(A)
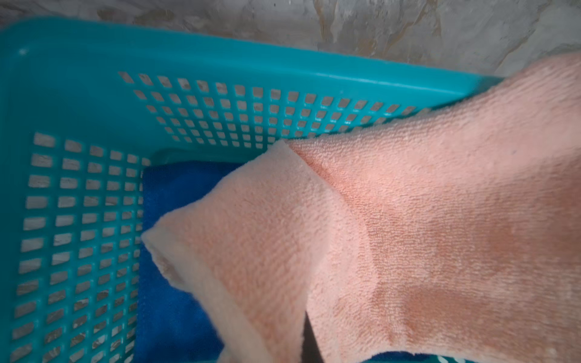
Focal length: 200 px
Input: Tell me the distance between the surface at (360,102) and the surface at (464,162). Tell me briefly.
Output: Straight line: 2.8 inches.
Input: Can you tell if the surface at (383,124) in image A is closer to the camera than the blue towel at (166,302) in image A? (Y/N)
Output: Y
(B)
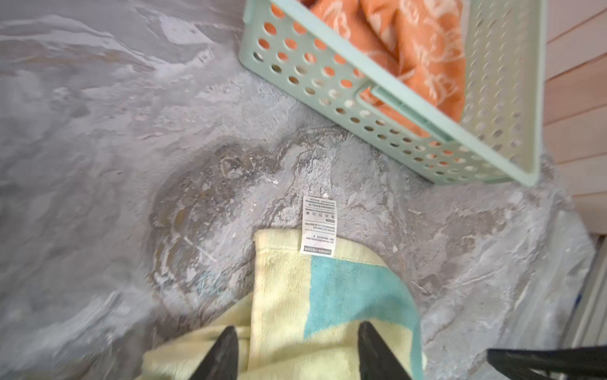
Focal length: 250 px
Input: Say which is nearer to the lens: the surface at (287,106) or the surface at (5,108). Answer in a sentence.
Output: The surface at (5,108) sits closer.
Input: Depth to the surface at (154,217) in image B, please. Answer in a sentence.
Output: That's 6.4 inches.
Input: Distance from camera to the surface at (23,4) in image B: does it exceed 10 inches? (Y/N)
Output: N
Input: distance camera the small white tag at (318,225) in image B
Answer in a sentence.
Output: I'd estimate 8.2 inches.
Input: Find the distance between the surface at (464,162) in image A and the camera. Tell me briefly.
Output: Around 4.8 inches.
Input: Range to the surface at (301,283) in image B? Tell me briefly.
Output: Approximately 7.5 inches.
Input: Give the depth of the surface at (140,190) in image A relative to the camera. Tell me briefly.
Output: Estimated at 7.7 inches.
